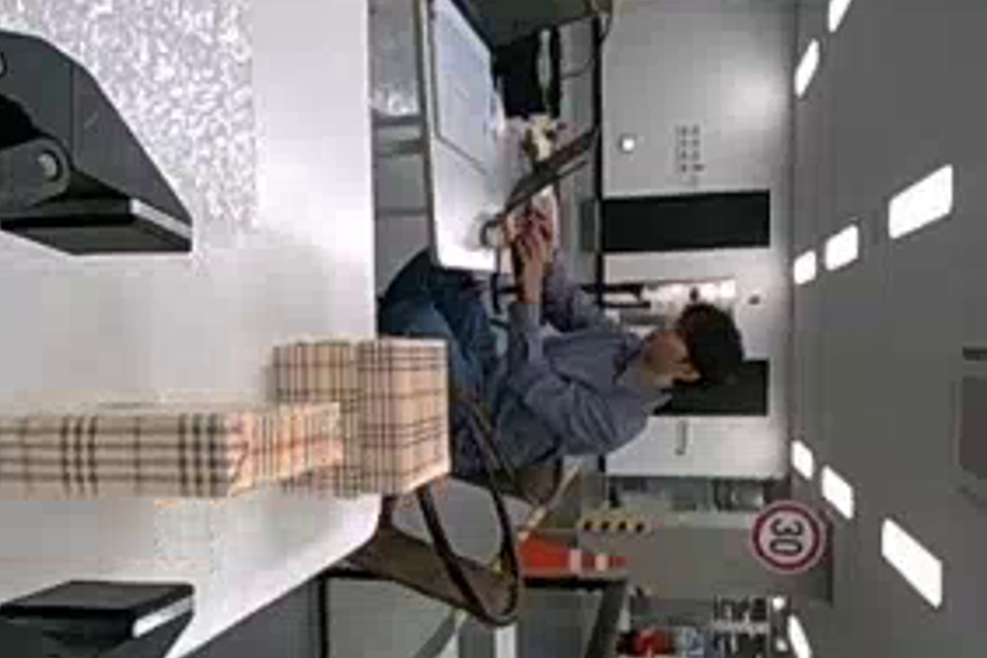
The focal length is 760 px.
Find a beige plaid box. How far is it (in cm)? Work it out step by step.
Location: (152, 449)
Endpoints: (166, 404), (166, 495)
Span in pixels = 495 − 404 = 91 px
Actual span ≈ 3.5 cm
Depth = focal length × actual span ÷ span in pixels = 760 × 3.5 ÷ 91 = 29.2 cm
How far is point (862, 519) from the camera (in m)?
6.190
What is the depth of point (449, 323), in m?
2.013
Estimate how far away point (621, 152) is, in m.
8.409
